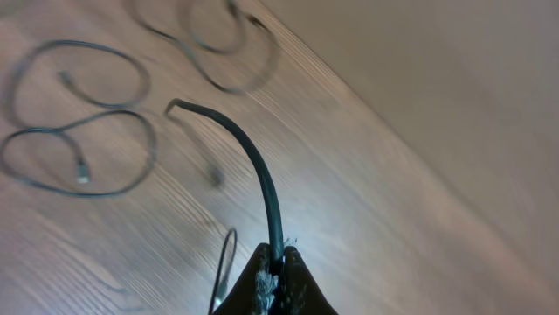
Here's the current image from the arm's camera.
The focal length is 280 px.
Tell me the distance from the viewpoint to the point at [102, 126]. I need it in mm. 463 mm.
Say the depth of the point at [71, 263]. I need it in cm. 41 cm.
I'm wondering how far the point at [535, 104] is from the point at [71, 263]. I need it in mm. 688 mm.
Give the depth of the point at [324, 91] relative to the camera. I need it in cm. 59 cm.
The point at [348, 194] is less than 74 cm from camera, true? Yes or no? Yes.
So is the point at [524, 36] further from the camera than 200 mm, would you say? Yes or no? Yes.
